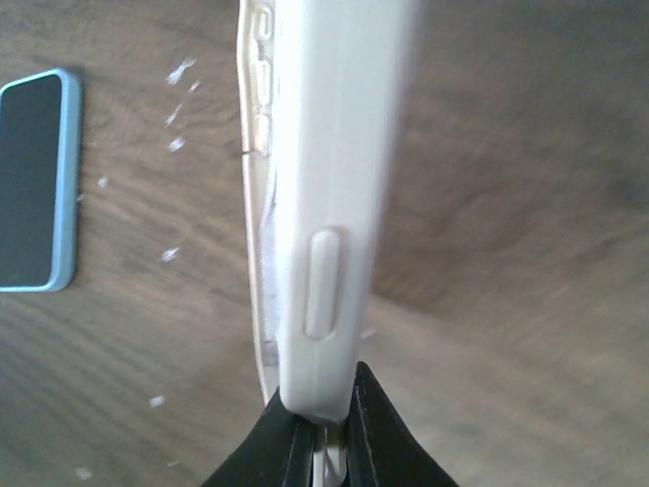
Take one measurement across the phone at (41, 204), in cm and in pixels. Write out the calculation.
Real size ≈ 15.2 cm
Opposite edges: (41, 73), (41, 291)
Apparent size = 291 - 73 = 218 px
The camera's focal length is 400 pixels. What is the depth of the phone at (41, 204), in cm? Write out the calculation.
Distance from the camera = focal length × real size / apparent size = 400 × 15.2 / 218 = 27.9 cm
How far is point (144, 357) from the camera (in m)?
0.236
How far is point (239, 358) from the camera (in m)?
0.211
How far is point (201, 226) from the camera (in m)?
0.227
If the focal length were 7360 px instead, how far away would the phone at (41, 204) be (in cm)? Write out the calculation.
Distance from the camera = focal length × real size / apparent size = 7360 × 15.2 / 218 = 513.2 cm
